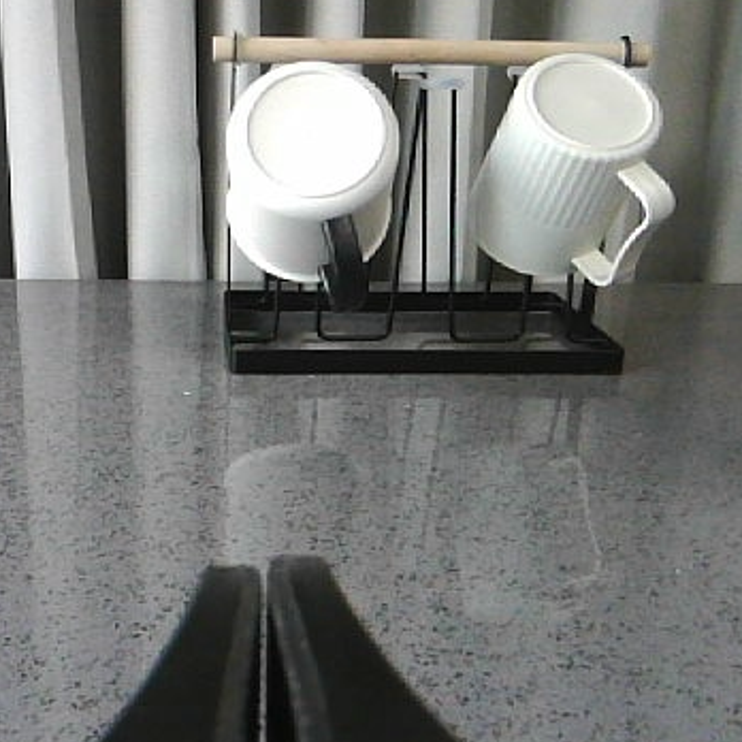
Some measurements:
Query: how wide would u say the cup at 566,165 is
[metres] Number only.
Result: 0.100
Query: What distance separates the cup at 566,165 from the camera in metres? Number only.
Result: 0.527
